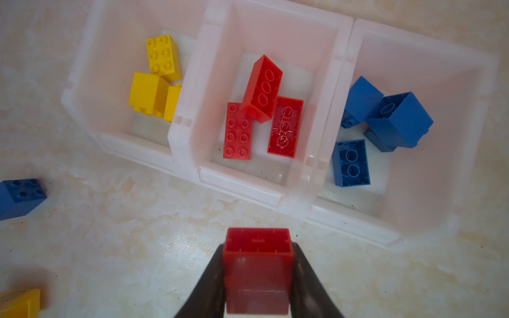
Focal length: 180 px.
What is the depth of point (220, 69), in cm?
18.0
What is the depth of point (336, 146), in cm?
20.3
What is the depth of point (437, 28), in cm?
22.7
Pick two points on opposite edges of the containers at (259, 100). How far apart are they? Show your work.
True size ≈ 12.0 cm
Endpoints: (193, 85), (326, 115)
Size in the image = sqrt((326 - 193)^2 + (115 - 85)^2) = 136 px
